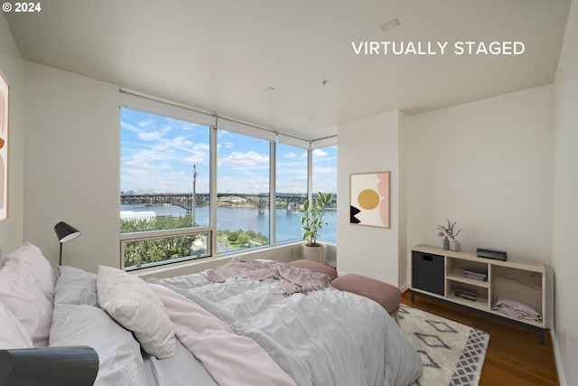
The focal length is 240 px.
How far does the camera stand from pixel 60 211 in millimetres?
2350

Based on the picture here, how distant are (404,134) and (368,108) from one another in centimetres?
68

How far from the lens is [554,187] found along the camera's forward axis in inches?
94.1

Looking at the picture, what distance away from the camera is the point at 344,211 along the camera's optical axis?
13.2 ft

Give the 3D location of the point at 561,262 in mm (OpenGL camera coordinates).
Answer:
(2266, -579, -2029)

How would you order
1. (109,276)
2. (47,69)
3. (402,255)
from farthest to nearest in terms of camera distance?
(402,255), (47,69), (109,276)

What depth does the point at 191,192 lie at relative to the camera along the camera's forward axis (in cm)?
354

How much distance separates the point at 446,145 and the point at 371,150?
0.96 m

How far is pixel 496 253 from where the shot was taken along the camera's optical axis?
2.67m

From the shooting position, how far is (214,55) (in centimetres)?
212

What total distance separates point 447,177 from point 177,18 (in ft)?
11.3

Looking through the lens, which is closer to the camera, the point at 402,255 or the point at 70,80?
the point at 70,80

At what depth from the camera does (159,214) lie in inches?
127

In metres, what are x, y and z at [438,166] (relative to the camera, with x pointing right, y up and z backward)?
(2.05, 0.36, -3.35)

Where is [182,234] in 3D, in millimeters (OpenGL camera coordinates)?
(-1469, -575, -3377)

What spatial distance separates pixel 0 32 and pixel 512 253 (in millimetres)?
4887

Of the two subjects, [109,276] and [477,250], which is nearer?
[109,276]

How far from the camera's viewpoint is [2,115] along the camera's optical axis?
154 centimetres

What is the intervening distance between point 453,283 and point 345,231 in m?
1.56

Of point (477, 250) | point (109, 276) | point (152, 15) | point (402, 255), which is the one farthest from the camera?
point (402, 255)

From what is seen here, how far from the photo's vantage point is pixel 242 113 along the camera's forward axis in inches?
141

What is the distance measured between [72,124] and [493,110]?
4.64 meters

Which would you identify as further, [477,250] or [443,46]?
[477,250]
